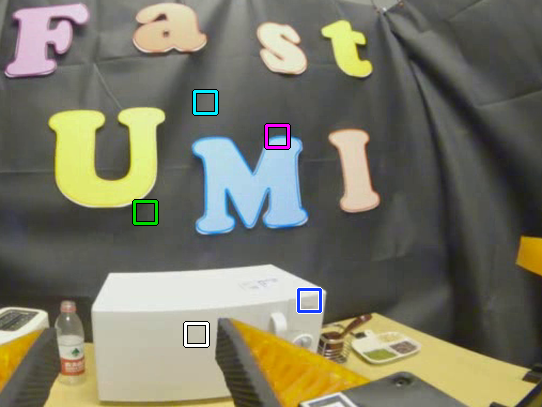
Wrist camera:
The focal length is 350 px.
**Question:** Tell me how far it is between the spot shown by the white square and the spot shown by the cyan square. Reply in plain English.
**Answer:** Taking depth into account, the spot shown by the white square and the spot shown by the cyan square are 80.3cm apart.

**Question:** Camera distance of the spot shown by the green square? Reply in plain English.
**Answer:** The picture puts the spot shown by the green square at a depth of 92.7cm.

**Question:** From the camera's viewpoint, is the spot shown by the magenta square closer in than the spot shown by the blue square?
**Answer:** no

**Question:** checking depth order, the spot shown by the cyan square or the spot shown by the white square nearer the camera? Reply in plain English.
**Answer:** Of the spot shown by the cyan square and the spot shown by the white square, the shallower in depth is the spot shown by the white square.

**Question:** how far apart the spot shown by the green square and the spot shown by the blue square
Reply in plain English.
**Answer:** Measured point to point, the spot shown by the green square and the spot shown by the blue square are 55.2cm apart.

